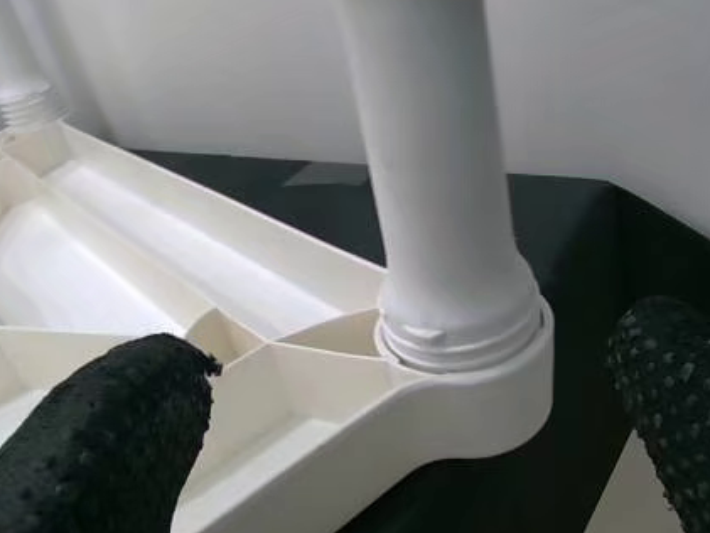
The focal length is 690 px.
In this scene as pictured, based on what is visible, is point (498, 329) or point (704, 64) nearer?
point (498, 329)

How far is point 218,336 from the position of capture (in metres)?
0.271

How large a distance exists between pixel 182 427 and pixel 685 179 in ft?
1.131

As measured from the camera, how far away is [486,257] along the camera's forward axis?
0.206 m

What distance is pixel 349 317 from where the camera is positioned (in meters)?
0.238

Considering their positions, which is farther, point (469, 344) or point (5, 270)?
point (5, 270)

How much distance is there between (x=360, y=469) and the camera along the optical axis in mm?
188

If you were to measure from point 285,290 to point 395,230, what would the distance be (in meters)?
0.124

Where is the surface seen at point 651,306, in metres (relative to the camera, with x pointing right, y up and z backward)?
(0.041, -0.005, -0.094)

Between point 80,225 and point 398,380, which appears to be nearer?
point 398,380

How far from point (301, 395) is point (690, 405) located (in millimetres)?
164

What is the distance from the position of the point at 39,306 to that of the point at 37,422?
0.309m

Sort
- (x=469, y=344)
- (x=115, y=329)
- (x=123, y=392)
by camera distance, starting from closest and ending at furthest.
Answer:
(x=123, y=392) → (x=469, y=344) → (x=115, y=329)

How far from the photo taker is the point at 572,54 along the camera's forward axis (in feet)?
1.233

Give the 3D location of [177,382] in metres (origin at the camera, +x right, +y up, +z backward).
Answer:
(-0.023, -0.015, -0.089)

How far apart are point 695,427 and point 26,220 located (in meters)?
0.452

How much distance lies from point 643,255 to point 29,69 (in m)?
0.488

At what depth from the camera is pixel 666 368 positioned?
8.3cm

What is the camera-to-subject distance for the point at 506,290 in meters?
0.207

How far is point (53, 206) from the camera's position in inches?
17.36

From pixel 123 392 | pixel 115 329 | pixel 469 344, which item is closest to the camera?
pixel 123 392

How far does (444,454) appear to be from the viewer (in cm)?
20.8

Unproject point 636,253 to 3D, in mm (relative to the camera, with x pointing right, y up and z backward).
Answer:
(155, 7, -378)
